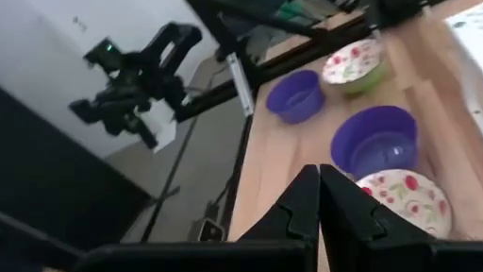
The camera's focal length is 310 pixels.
[INFO] delta to the floral bowl at (405, 196) (gripper frame): 12.1 centimeters to the right / 14.4 centimeters down / 20.2 centimeters forward
[INFO] fingertip-to-blue bowl at (374, 141) distance: 36.0 centimeters
